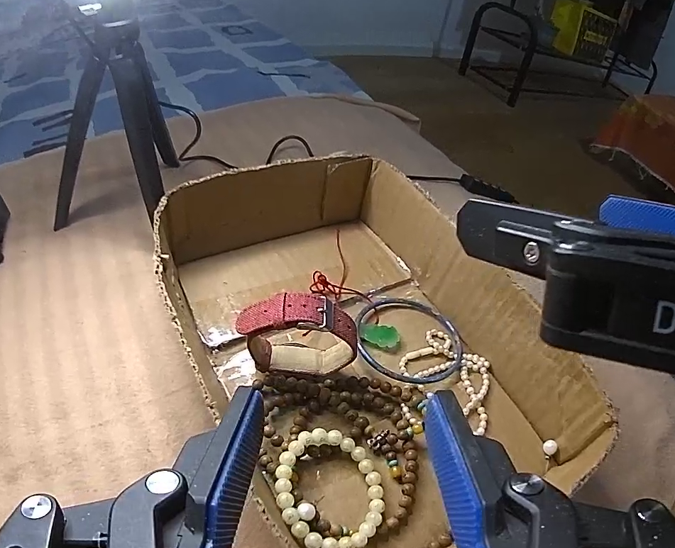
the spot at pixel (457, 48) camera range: 195.0 centimetres
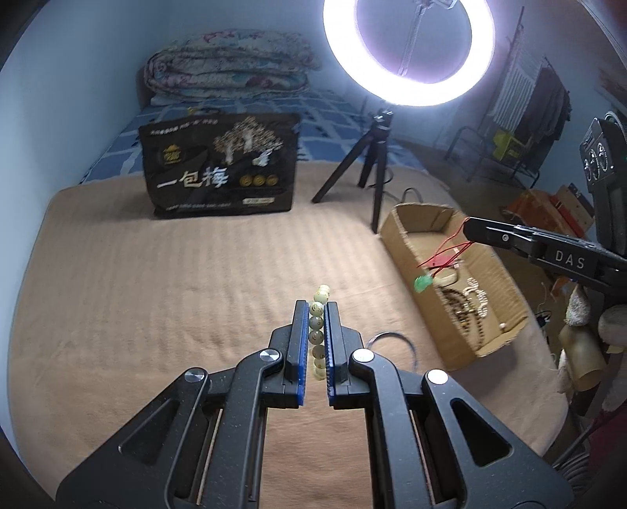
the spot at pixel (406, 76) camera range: 25.9 centimetres
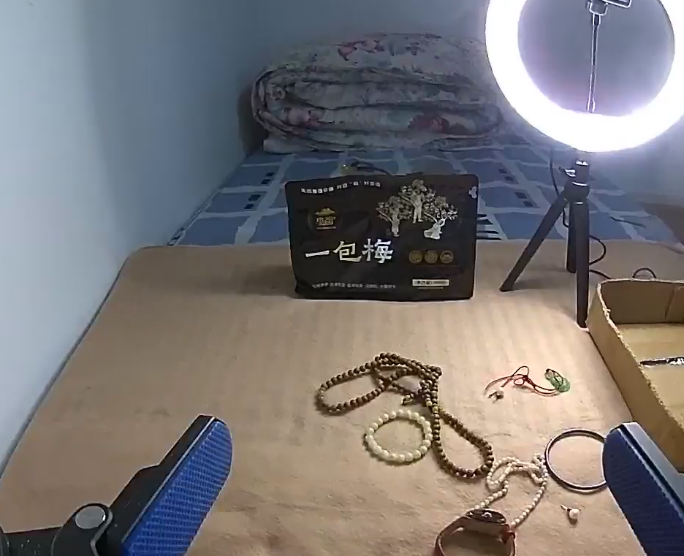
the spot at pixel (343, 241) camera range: 57.0 centimetres
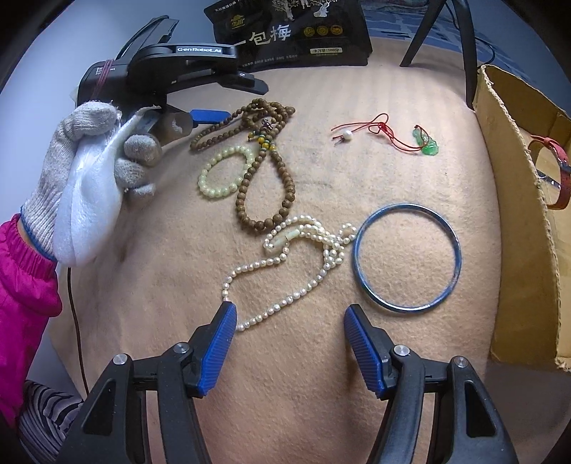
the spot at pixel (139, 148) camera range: 11.8 centimetres
